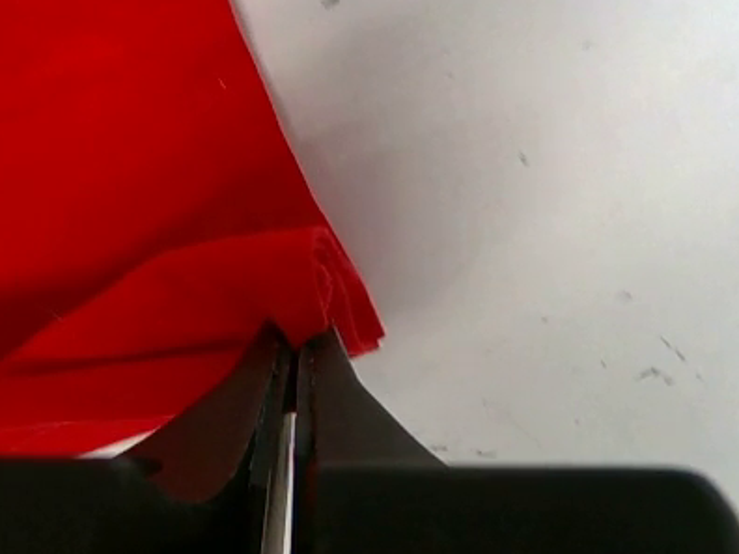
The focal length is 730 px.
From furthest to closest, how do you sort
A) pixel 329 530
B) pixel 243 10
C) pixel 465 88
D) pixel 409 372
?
pixel 409 372 > pixel 465 88 > pixel 243 10 > pixel 329 530

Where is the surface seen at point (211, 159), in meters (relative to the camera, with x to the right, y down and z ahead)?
(-0.044, -0.033, 0.203)

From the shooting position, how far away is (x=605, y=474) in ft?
0.11

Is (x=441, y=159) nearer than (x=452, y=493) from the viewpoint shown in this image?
No

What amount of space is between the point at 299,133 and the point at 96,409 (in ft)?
0.35

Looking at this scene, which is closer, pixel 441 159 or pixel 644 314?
pixel 441 159

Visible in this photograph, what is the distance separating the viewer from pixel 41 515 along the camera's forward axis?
3.2cm

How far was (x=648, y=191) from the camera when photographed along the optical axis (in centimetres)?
23.3

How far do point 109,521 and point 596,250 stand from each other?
225 mm

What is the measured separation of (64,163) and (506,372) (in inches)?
6.30

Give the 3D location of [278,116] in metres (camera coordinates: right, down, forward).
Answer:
(-0.025, -0.045, 0.201)

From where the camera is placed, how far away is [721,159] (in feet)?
0.76

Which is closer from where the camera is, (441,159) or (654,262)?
(441,159)

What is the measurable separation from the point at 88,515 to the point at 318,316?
0.11 meters

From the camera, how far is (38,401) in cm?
22.4

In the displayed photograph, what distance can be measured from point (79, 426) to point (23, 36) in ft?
0.38

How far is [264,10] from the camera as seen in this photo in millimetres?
186

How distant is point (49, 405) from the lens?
224mm

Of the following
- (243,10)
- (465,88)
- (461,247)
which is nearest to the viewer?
(243,10)

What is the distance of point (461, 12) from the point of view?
19.5cm

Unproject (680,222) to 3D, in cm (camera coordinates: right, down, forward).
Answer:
(10.1, -1.8, 24.1)

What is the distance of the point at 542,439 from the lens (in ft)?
0.92

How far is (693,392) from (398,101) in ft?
0.54
